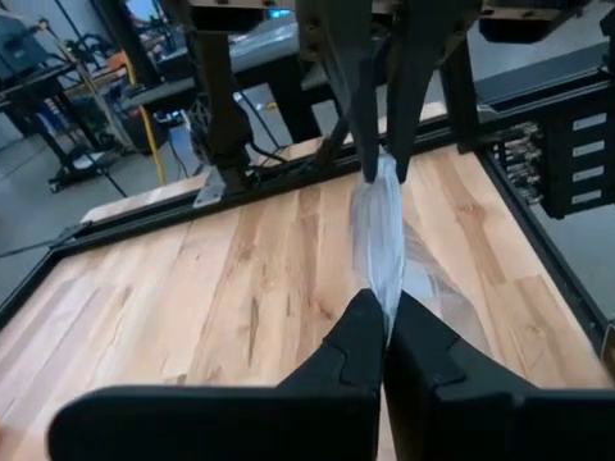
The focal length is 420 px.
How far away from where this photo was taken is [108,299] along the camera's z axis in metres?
0.626

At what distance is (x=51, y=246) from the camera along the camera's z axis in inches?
31.66

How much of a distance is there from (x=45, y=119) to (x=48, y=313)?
4.631 m

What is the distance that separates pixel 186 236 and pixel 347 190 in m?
0.274

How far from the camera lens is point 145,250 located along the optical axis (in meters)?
0.709

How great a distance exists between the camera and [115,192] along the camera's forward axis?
3781 millimetres

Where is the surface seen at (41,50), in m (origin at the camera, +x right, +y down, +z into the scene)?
(-2.419, -1.647, 4.008)

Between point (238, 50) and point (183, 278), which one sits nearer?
point (183, 278)

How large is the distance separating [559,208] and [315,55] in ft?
2.054

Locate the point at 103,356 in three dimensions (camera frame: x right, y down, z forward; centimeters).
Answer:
(-24.5, 15.2, 51.9)

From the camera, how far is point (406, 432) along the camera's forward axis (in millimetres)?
79

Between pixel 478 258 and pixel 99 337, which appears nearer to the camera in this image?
pixel 478 258

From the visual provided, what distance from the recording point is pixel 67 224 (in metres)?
3.531

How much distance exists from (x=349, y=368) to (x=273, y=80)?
38.83 inches

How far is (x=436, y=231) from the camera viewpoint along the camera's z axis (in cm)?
48.4

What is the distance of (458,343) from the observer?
6.9 cm

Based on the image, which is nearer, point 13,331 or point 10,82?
point 13,331
